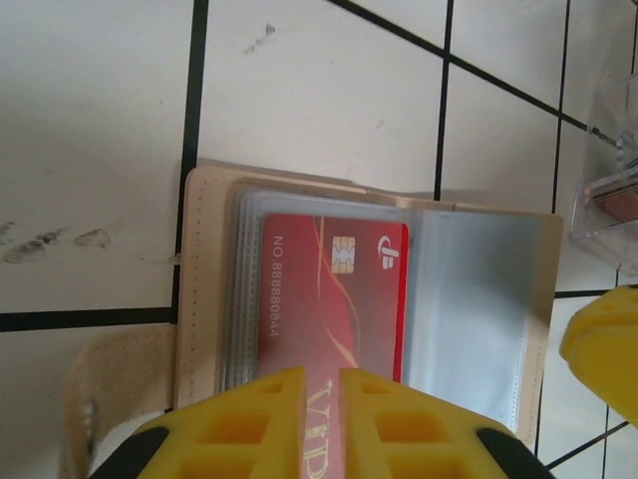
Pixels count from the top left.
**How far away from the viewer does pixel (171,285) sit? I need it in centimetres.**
10.1

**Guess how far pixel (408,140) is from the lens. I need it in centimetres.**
14.8

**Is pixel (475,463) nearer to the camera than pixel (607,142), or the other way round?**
pixel (475,463)

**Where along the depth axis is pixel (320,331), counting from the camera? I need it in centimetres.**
11.3

